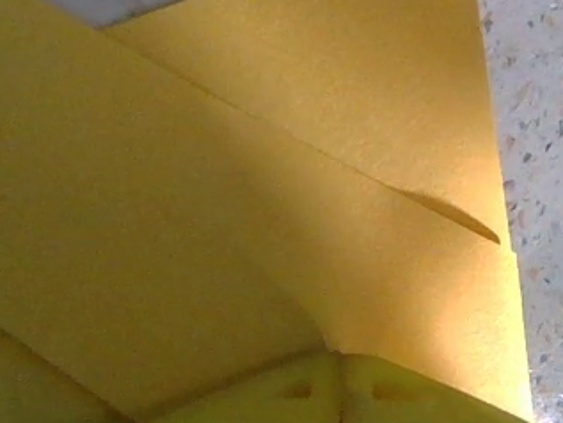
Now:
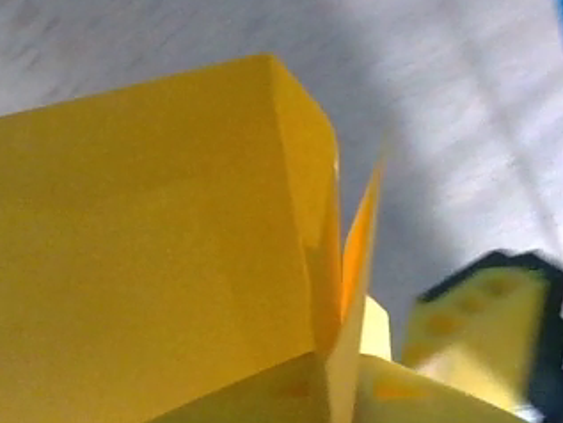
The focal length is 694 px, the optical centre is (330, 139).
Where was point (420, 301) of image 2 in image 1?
moved
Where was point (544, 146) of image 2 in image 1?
out of view
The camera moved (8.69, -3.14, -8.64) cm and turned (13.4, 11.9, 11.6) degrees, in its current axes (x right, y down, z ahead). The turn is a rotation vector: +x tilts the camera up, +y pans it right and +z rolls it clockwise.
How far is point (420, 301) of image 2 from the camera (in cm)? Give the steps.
Same point in image 1: it moved, so can't triangulate
Depth by eye ≈ 22.8 cm
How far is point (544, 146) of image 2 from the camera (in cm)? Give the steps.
Same point in image 1: out of view, so can't triangulate
Depth by eye ≈ 52.1 cm
